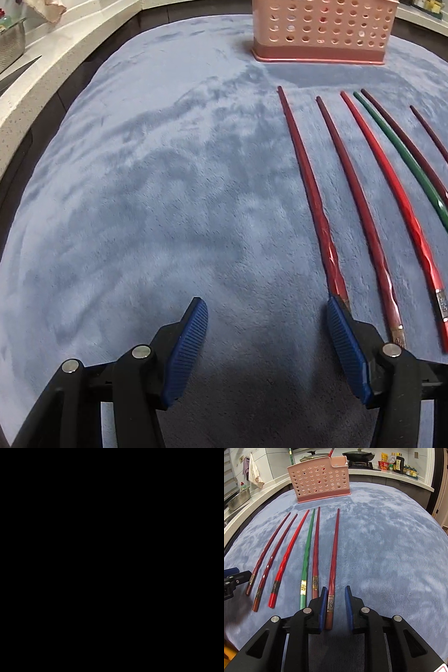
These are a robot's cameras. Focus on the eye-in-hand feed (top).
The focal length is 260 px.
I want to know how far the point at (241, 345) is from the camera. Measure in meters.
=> Approximately 0.116 meters.
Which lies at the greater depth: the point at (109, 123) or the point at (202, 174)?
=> The point at (109, 123) is further.
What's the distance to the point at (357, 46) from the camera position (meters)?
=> Somewhere near 0.244 meters.
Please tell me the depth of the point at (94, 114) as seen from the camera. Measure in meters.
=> It's 0.246 meters away.
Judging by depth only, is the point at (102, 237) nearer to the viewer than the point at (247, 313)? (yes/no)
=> No.
